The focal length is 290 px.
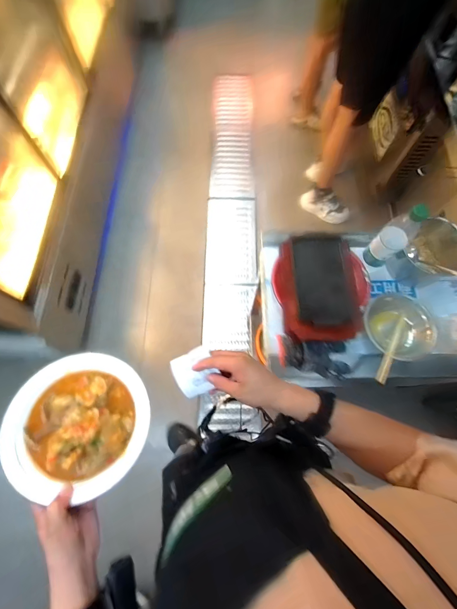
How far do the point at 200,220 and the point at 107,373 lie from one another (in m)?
1.325

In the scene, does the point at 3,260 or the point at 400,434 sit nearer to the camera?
the point at 400,434

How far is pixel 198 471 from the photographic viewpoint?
1.746ft

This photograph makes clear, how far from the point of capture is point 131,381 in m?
0.458

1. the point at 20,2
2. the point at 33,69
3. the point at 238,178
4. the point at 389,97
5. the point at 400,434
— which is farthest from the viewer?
the point at 238,178

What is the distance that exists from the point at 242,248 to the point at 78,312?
3.153 feet

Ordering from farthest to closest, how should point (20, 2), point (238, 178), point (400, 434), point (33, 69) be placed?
point (238, 178) > point (33, 69) > point (20, 2) > point (400, 434)

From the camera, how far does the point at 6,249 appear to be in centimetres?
111.5

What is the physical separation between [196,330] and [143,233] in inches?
25.10

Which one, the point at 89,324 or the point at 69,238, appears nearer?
the point at 69,238

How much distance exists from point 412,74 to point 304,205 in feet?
2.464

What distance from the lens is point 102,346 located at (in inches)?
60.78

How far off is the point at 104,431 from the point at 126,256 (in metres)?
1.334

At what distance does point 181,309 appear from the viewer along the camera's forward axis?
61.29 inches

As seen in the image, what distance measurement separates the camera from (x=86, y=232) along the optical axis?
58.08 inches

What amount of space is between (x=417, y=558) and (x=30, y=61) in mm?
1823

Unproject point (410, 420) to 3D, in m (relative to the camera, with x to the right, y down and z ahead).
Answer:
(1.069, 0.678, 1.682)

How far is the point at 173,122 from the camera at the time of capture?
2009mm

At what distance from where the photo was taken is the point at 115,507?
4.098ft

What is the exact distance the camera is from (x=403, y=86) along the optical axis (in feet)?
4.305

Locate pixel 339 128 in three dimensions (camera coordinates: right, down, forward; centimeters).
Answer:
(51.7, -82.2, 133.5)

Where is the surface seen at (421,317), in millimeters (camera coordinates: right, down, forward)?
(473, 32, 704)

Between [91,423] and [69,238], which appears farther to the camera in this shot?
[69,238]
